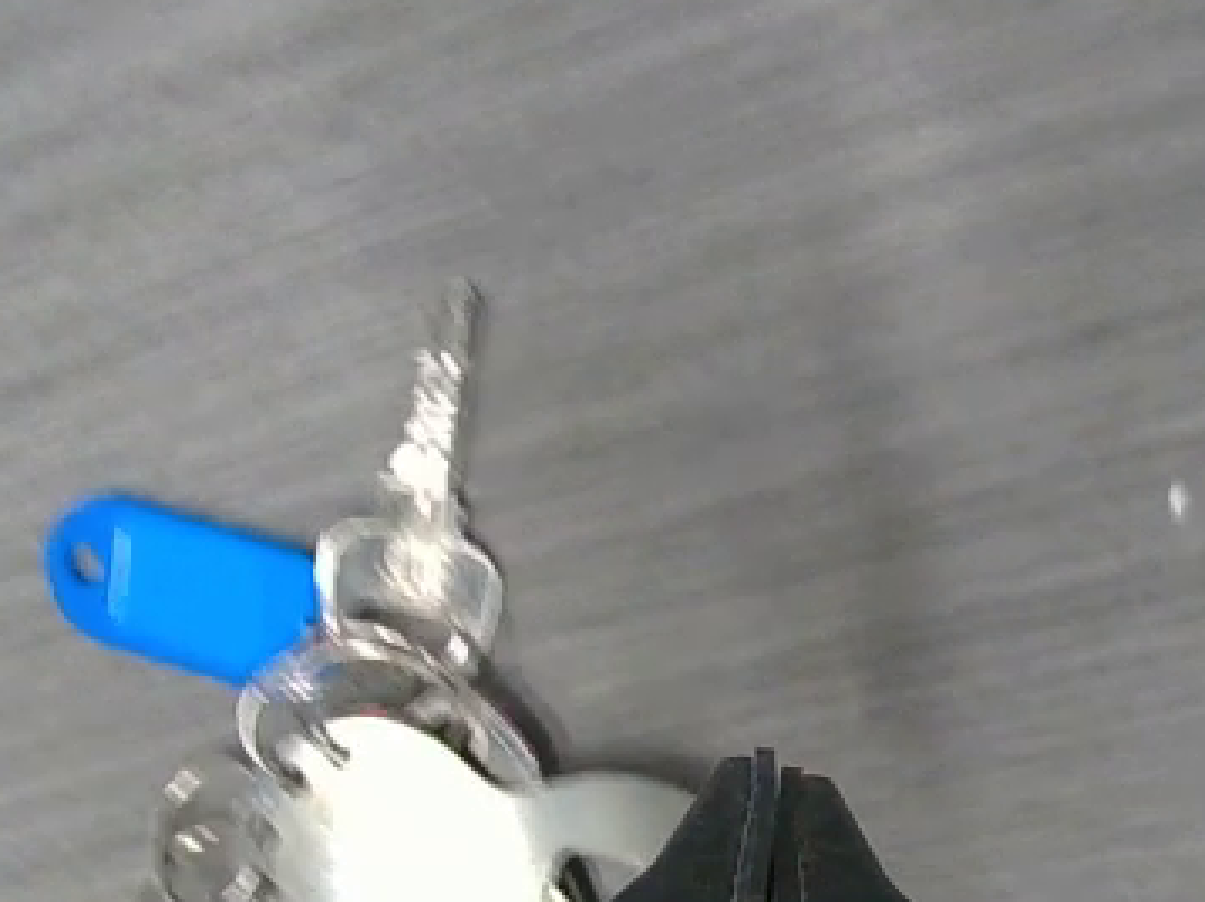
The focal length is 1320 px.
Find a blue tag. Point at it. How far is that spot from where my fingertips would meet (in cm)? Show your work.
Where the fingertips would meet: pixel (771, 807), depth ≈ 14.9 cm
Blue tag: pixel (180, 590), depth ≈ 18.8 cm
Forward = object depth - fingertip depth = 18.8 - 14.9 = 3.9 cm
Right of the fingertips ≈ -8.5 cm
Down from the fingertips ≈ -2.6 cm
Straight-line distance = √(forward² + right² + down²) = √(3.9² + (-8.5)² + (-2.6)²) = 9.7 cm
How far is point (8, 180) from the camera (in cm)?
18.6
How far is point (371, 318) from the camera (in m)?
0.178
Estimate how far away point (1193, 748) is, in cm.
16.4
